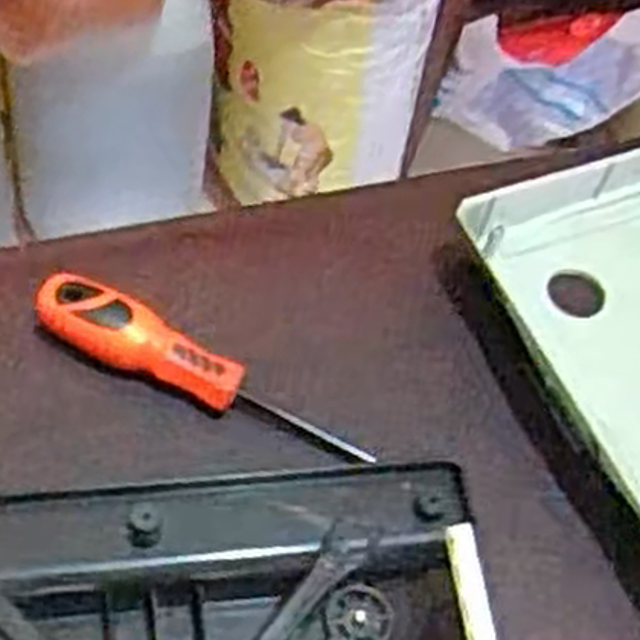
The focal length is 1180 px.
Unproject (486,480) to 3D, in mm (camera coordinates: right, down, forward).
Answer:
(81, 79, 588)

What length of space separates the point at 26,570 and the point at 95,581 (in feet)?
0.09

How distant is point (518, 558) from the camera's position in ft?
1.87

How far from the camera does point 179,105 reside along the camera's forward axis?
1.26 meters

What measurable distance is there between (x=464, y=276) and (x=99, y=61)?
0.74 metres

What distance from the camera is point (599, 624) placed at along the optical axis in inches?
21.78

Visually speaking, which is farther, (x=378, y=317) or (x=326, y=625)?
(x=378, y=317)

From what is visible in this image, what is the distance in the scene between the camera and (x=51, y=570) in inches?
18.70

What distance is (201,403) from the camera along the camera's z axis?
56.0cm

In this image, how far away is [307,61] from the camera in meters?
1.25

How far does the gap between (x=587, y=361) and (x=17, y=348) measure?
289mm

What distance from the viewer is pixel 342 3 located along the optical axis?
1164 mm

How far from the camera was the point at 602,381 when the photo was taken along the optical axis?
614mm

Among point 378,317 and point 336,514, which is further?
point 378,317

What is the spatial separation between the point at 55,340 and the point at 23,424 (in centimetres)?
4.5

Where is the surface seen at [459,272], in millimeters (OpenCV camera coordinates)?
(70, -25, 609)

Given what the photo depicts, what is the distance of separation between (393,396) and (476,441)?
4.6cm

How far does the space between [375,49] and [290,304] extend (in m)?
0.67

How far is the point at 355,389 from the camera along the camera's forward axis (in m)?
0.60

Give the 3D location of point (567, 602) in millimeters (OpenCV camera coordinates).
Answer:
(114, 131, 560)
